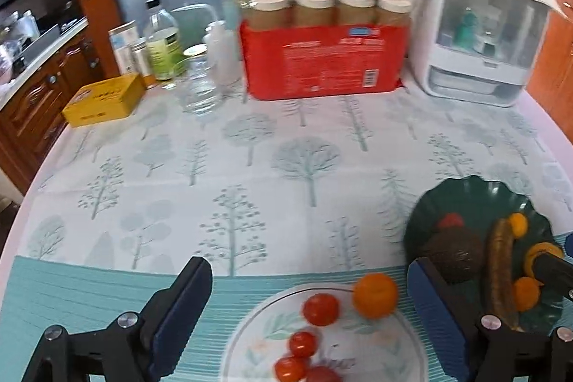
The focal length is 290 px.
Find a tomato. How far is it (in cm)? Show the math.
Location: (322, 309)
Edges: (301, 309), (340, 309)
Size in pixels = 340 - 301 = 39 px
Actual size: about 3.6 cm
Distance = focal length * actual size / size in pixels = 290 * 3.6 / 39 = 26.8 cm
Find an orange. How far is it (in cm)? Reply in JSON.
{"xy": [374, 295], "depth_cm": 25.0}
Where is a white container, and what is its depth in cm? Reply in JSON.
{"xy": [477, 30], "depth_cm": 40.4}
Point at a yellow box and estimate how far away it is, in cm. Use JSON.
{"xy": [101, 100], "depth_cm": 45.8}
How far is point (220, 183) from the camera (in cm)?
37.9
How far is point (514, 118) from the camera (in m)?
0.486
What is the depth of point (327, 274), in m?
0.300
